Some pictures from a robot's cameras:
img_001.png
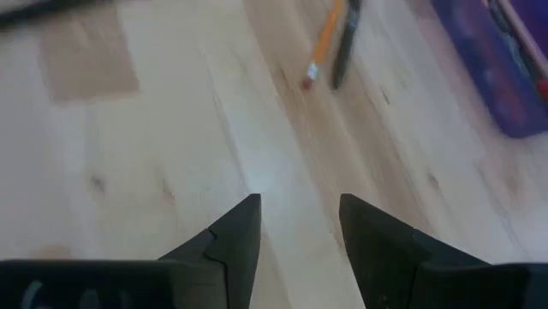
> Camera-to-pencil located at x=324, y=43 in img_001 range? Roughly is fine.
Its depth is about 226 millimetres.
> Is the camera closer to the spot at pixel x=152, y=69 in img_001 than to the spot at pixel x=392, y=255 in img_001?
no
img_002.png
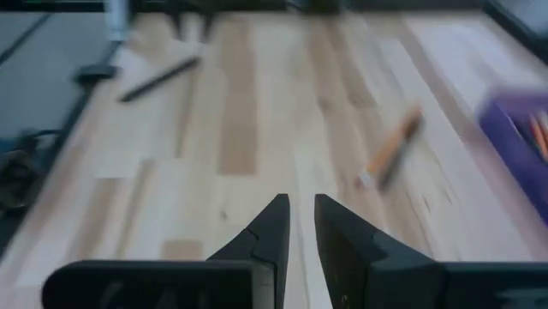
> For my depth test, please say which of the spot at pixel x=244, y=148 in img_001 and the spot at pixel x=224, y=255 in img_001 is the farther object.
The more distant is the spot at pixel x=244, y=148 in img_001.
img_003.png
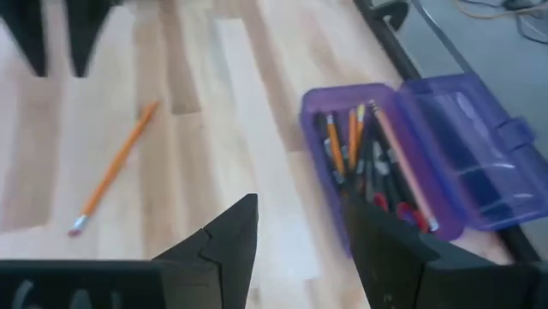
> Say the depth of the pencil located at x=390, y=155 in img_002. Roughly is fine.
About 337 millimetres.
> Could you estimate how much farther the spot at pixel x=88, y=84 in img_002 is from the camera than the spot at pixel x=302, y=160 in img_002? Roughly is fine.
It's 82 millimetres deeper.
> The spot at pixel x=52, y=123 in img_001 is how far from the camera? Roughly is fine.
It's roughly 150 millimetres from the lens.
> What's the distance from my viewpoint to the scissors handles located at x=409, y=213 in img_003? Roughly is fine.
It's about 329 millimetres away.
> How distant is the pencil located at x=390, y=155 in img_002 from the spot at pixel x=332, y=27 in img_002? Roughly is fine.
I get 320 millimetres.
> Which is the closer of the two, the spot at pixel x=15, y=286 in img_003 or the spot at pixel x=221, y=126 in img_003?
The spot at pixel x=15, y=286 in img_003 is the nearer one.
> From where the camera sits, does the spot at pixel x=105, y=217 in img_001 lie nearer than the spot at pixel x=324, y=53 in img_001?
yes
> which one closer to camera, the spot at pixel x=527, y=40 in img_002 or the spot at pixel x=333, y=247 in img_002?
the spot at pixel x=333, y=247 in img_002
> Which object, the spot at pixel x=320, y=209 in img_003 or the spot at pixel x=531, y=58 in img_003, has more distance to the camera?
That's the spot at pixel x=531, y=58 in img_003.
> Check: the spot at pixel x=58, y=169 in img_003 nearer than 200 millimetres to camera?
no
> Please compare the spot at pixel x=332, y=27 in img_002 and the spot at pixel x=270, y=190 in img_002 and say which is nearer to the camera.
The spot at pixel x=270, y=190 in img_002, it seems.
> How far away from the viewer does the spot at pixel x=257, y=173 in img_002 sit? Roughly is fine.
Around 317 millimetres.
